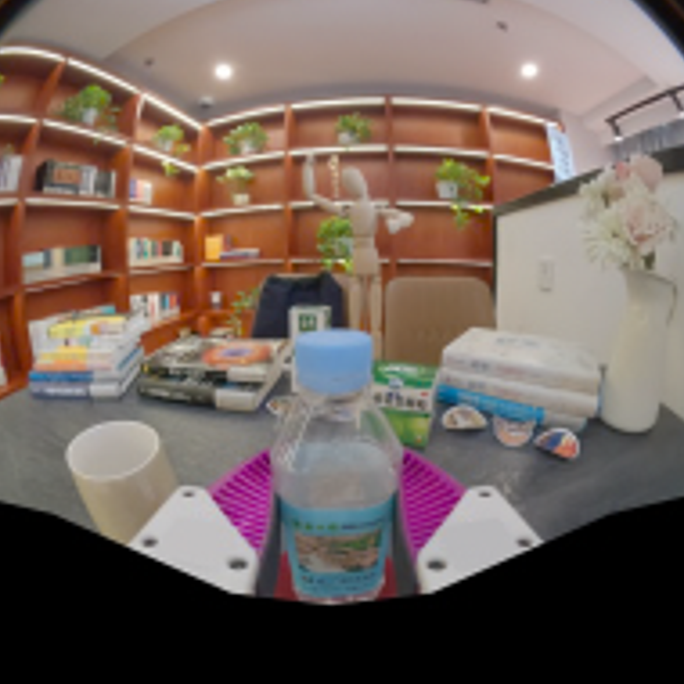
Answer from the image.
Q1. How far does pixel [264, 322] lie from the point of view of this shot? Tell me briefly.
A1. The range from the camera to pixel [264, 322] is 1.080m.

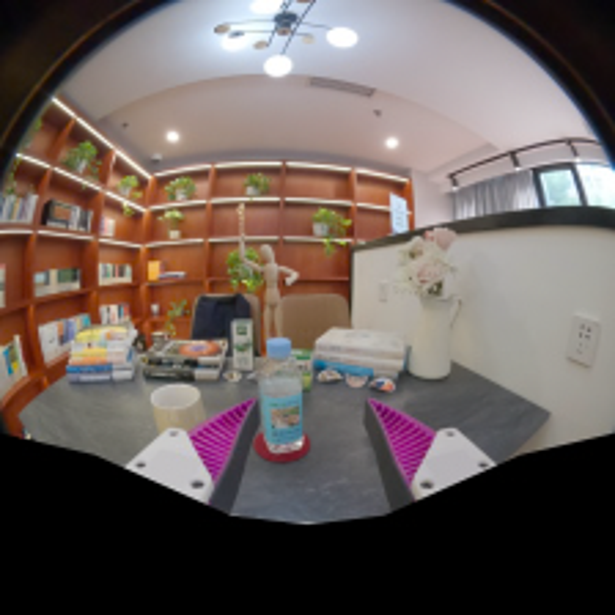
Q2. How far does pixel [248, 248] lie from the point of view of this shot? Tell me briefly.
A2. The range from the camera to pixel [248, 248] is 2.414m.

